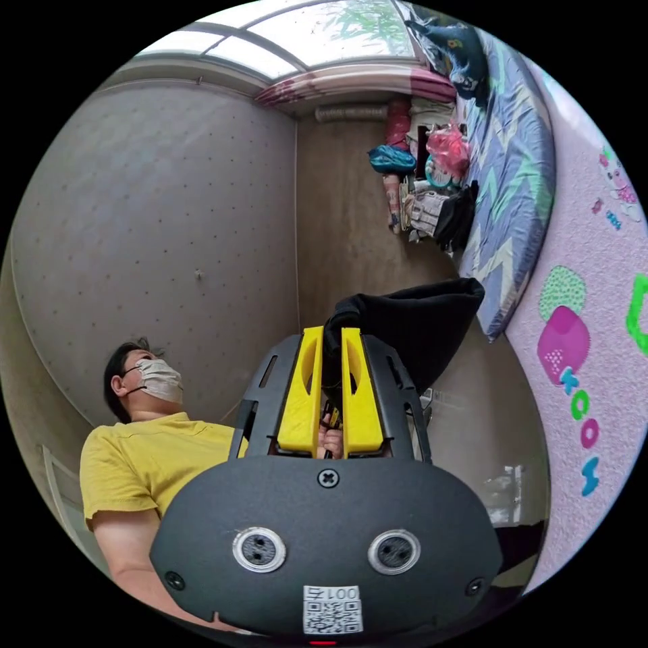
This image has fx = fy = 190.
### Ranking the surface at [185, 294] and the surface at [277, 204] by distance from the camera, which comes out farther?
The surface at [277, 204].

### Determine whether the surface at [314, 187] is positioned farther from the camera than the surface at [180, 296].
Yes.

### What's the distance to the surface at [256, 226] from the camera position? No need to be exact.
2.0 m.

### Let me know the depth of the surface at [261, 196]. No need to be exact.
1.9 m.

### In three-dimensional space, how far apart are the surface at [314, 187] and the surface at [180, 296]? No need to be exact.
2.2 m.

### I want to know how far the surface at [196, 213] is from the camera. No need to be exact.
1.4 m.

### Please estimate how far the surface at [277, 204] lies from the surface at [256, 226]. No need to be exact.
0.5 m.

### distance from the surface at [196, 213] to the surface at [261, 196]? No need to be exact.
0.9 m.

